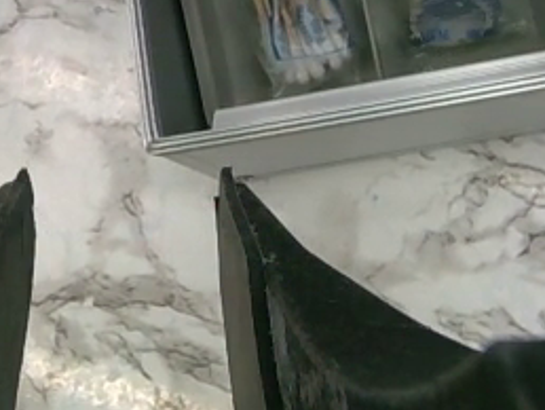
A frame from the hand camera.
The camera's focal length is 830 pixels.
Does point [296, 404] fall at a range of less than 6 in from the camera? yes
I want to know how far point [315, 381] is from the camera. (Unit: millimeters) about 69 mm
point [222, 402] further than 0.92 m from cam no
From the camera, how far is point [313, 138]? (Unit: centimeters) about 30.5 cm
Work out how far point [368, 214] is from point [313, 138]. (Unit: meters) about 0.087 m
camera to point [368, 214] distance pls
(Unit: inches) about 15.1 in
